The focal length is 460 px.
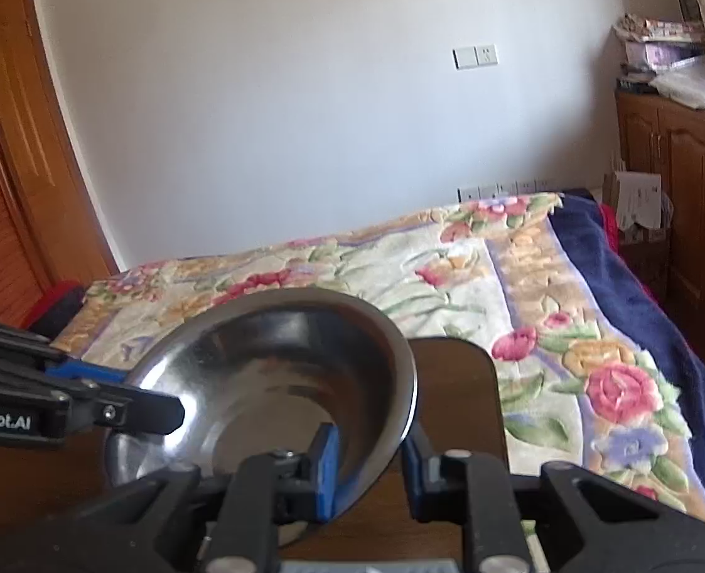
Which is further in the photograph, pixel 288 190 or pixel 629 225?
pixel 288 190

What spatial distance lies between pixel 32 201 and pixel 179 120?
0.81 meters

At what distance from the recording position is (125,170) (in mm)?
2137

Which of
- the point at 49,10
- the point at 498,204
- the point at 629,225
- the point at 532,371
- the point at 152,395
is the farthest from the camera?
the point at 49,10

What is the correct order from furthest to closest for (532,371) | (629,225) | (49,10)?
1. (49,10)
2. (629,225)
3. (532,371)

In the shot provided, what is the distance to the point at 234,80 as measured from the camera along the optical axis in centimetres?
188.7

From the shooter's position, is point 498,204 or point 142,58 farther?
point 142,58

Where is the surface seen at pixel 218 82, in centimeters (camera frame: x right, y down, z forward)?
(-60.3, -92.3, 189.6)

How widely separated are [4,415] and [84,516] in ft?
0.25

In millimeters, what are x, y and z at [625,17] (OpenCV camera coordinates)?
(1109, -1149, 1449)

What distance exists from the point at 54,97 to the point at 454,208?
2098 millimetres

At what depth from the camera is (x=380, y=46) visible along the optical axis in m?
1.76

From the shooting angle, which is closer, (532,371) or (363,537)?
(363,537)

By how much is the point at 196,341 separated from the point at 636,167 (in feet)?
6.48

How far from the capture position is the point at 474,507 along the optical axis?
2.75 inches

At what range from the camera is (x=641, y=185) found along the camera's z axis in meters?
1.52

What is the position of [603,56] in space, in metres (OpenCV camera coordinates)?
(1.055, -1.011, 1.609)

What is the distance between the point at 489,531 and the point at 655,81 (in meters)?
1.78

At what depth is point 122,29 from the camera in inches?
70.85

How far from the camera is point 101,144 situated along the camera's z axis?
2.08 m

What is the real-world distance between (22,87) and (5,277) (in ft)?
4.24

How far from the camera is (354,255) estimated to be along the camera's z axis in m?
1.21

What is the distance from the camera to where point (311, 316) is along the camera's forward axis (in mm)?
187
